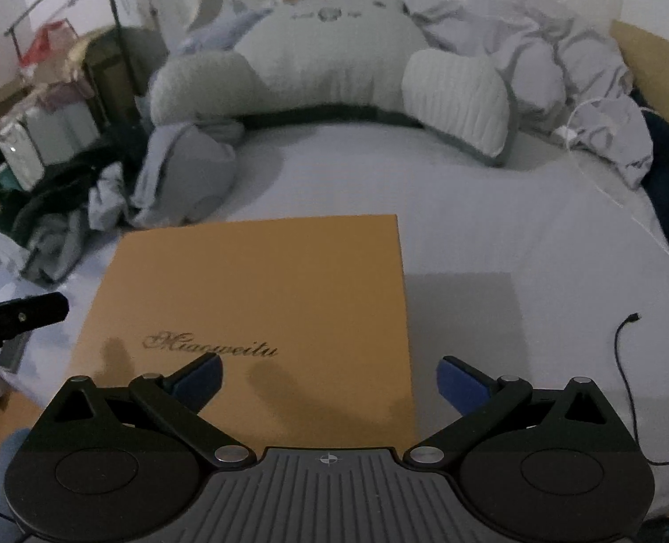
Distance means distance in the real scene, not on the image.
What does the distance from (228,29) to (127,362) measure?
860mm

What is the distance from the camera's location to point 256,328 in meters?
0.228

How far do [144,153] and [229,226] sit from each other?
337 mm

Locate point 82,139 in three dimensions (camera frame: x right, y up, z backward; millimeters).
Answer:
(-1012, 537, -973)

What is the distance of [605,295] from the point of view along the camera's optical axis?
1.079 feet

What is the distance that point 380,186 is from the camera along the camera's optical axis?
20.21 inches

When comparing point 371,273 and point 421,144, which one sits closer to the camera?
point 371,273

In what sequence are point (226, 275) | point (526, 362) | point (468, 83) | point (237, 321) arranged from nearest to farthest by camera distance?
point (237, 321), point (226, 275), point (526, 362), point (468, 83)

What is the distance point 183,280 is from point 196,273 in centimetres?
1.3

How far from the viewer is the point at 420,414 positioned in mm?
278

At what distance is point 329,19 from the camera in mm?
555

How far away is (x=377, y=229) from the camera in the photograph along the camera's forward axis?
0.912 ft

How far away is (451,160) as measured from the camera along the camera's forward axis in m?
0.556

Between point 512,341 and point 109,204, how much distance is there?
1.999 ft

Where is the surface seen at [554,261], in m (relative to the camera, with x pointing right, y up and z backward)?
(0.298, 0.015, -0.378)

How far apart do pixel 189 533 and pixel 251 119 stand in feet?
2.493

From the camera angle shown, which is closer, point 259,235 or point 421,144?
point 259,235

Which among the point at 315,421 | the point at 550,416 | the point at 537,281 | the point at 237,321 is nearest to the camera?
the point at 550,416

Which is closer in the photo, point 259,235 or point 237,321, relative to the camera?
point 237,321

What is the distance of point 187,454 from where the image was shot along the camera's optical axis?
5.3 cm

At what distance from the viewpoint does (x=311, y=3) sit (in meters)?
0.599

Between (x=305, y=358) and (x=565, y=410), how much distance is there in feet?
0.555

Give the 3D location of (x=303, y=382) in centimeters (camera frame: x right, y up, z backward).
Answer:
(-1.9, -7.0, -20.1)
